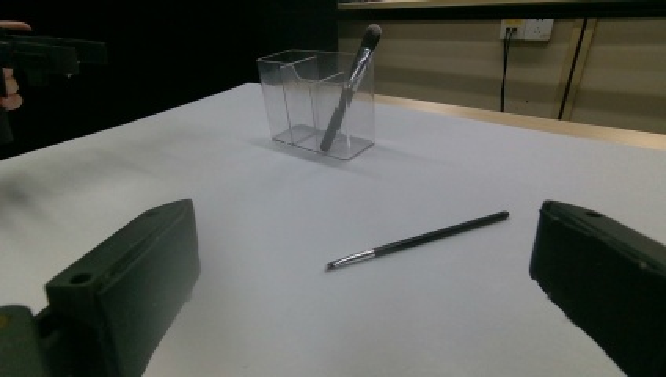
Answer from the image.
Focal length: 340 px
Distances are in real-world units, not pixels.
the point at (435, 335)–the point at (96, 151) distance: 48.8 centimeters
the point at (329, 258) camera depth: 24.9 centimeters
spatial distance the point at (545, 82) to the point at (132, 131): 141.6 centimeters
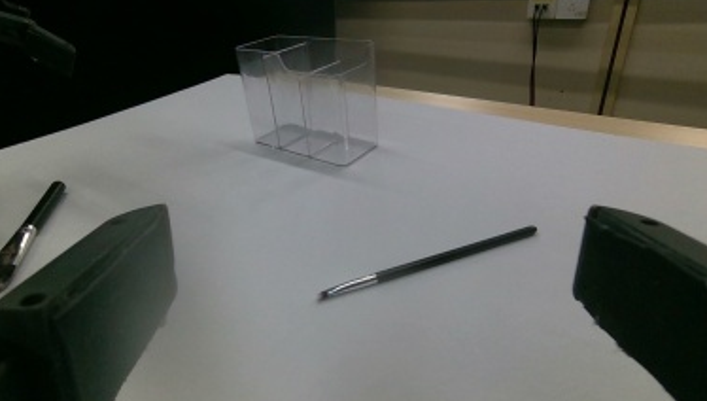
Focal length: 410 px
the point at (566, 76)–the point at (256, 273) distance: 143.9 centimeters
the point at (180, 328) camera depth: 22.9 centimeters
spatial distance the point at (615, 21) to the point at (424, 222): 131.5 centimeters
